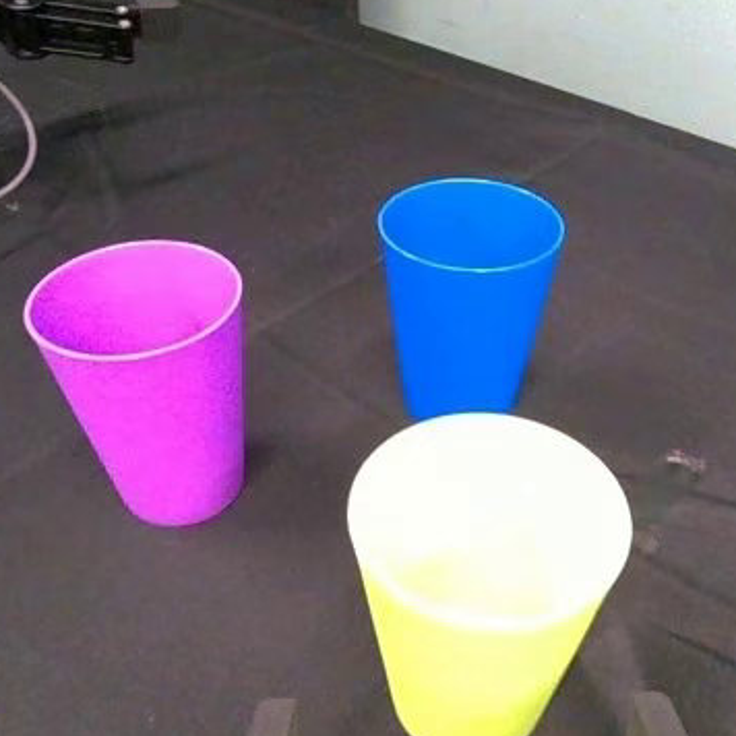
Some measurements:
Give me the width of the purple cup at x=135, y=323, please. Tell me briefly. About 5.4 cm.
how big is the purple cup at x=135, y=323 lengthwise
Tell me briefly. Best guess, 9.2 cm.
